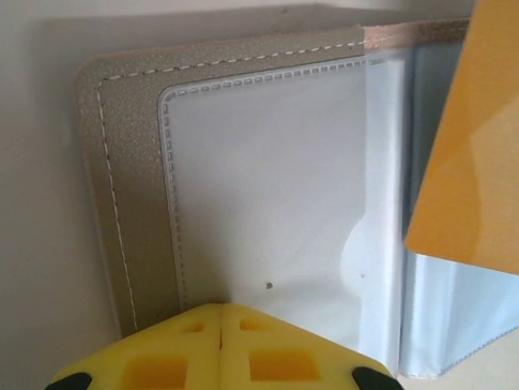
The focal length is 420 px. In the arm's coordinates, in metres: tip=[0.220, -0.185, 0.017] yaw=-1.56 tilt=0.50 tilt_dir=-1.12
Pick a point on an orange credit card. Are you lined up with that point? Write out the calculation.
Orange credit card: at (498, 116)
Where the gripper would land: (218, 321)
Offset right in the image ≈ 0.045 m
Offset up in the image ≈ 0.047 m
Image right, in the arm's axes = (cos(yaw), sin(yaw)) = (cos(-1.56), sin(-1.56)) = (0.011, -1.000)
Image up, in the arm's axes = (-sin(yaw), cos(yaw)) = (1.000, 0.011)
Move = offset right · image right + offset up · image up = 0.045 · (0.011, -1.000) + 0.047 · (1.000, 0.011) = (0.047, -0.044) m
Goal = tip + move = (0.220, -0.185) + (0.047, -0.044) = (0.267, -0.229) m
Distance to move = √(0.047² + (-0.044)²) = 0.064 m
Lined up (within 0.02 m)? 0.064 ≥ 0.02, so no
